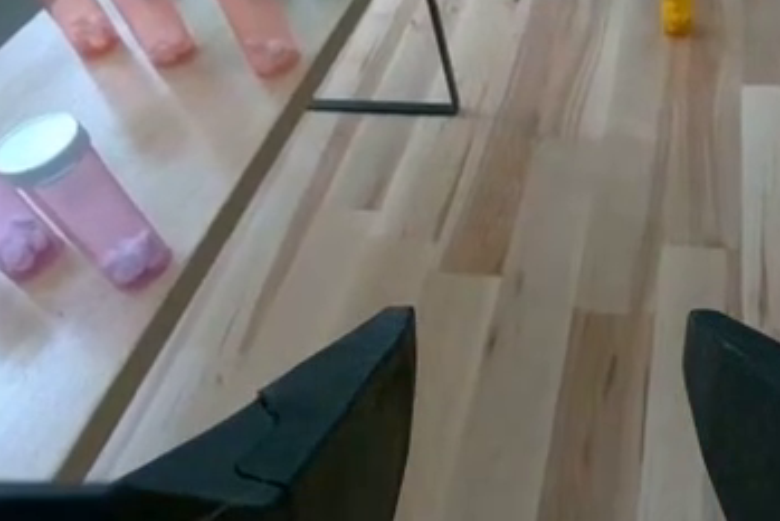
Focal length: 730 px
In this image, the depth of the white cap at (x=39, y=148) is roughly 20.8 centimeters.
The white cap at (x=39, y=148) has a width of 2.5 centimeters.
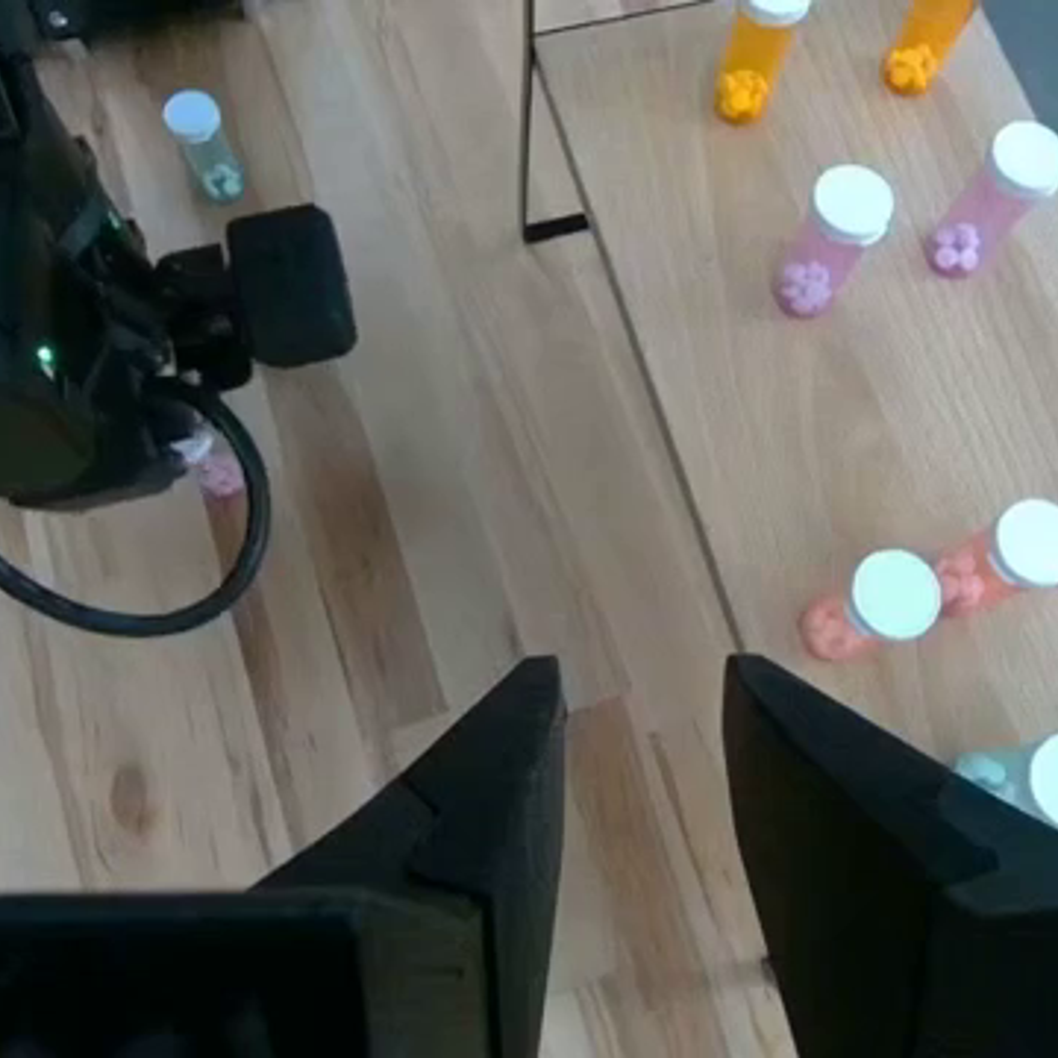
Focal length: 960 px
In this image, the depth of the pink bottle at (x=1024, y=171) is roughly 32.1 centimeters.
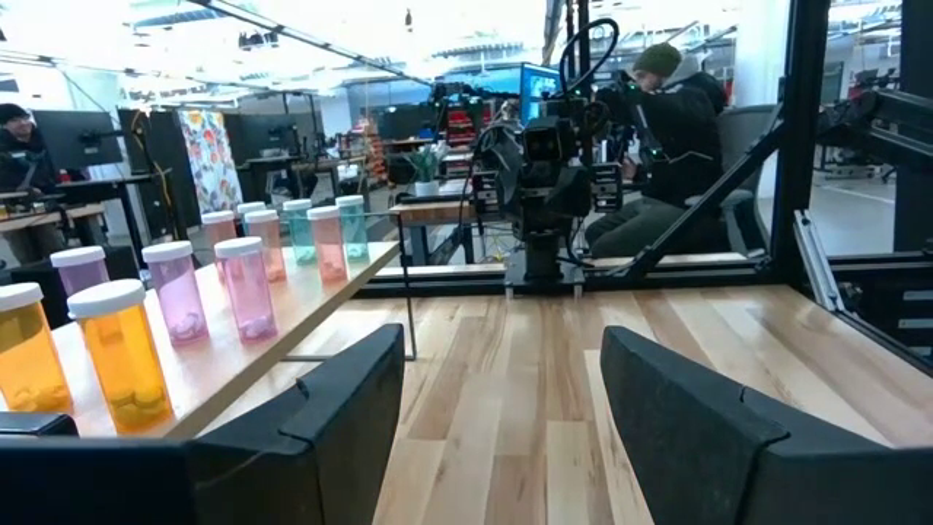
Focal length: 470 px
In this image, the depth of the pink bottle at (x=166, y=257) is roughly 27.2 centimeters.
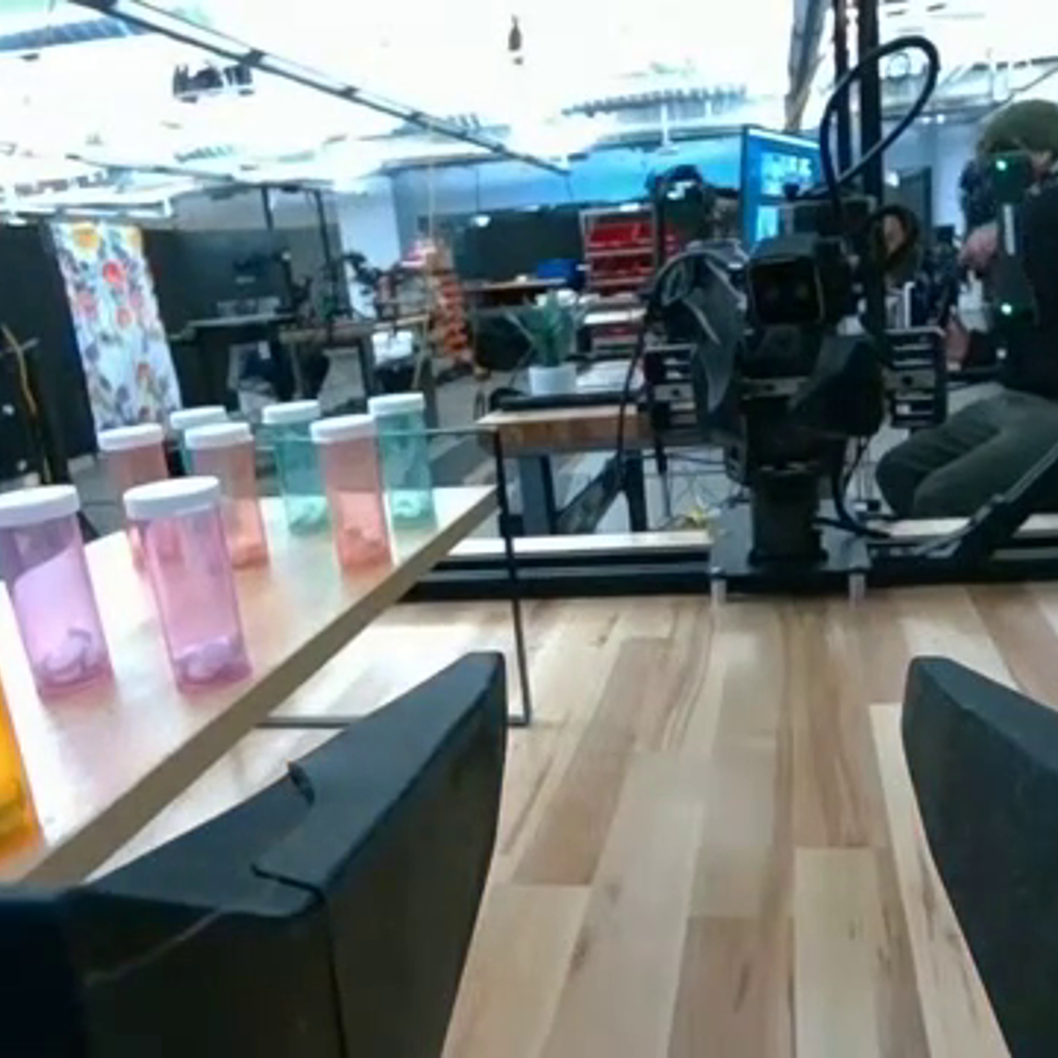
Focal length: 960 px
In this image, the depth of the pink bottle at (x=27, y=518) is roughly 27.1 centimeters.
